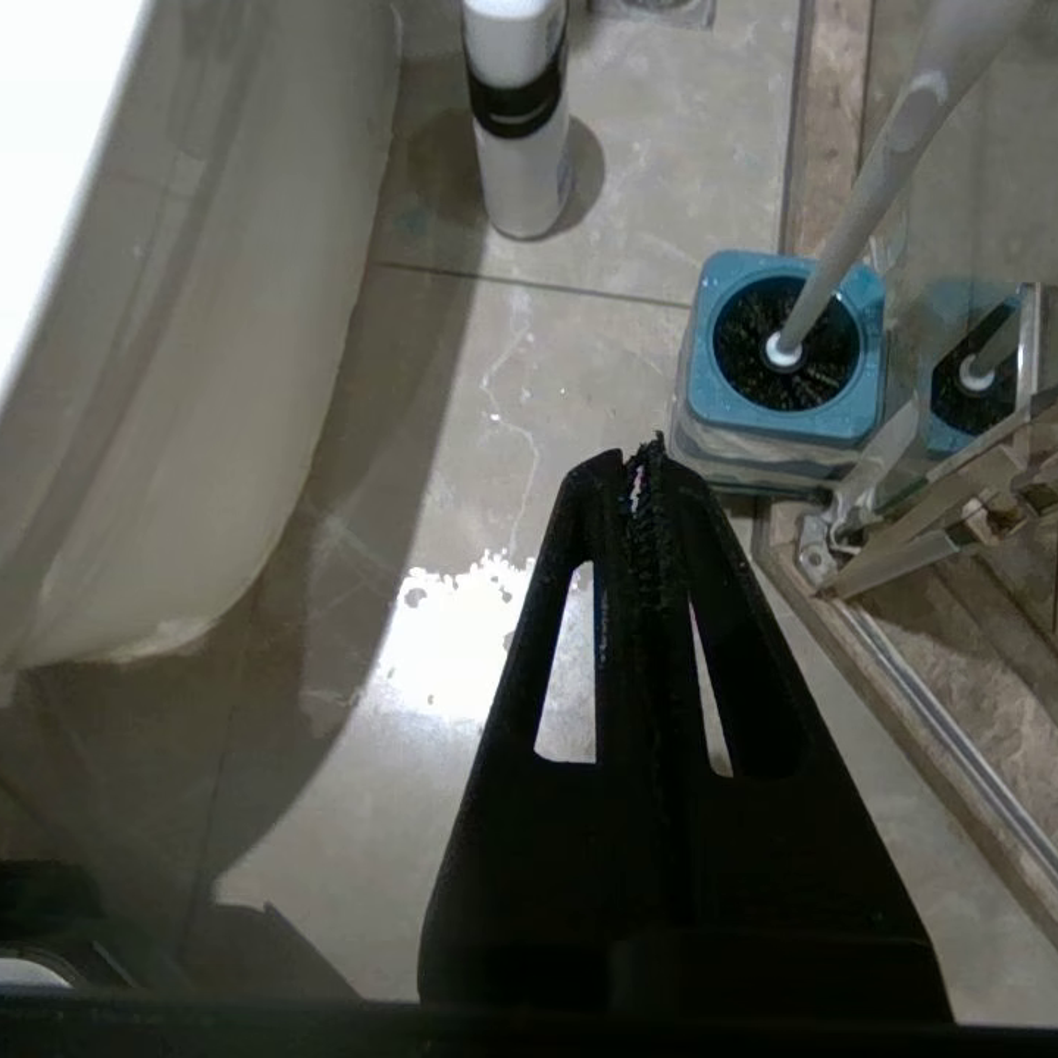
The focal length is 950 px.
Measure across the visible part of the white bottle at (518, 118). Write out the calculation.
Actual size ≈ 5.7 cm
Edge pixels: (473, 120), (567, 117)
Size in the image = √((567 − 473)² + (120 − 117)²) = 94 px
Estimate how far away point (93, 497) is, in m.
0.358
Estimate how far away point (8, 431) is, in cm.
26.6
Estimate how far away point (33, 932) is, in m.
0.423
